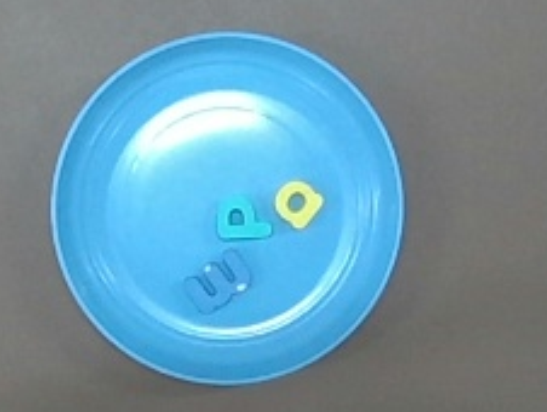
I'm curious how wide the blue plate at (122, 258) is.
A) 13.2 cm
B) 8.8 cm
C) 19.7 cm
D) 29.4 cm
C
Please tell me the depth of the blue plate at (122, 258) as seen from the camera.
A) 54.0 cm
B) 18.1 cm
C) 31.3 cm
A
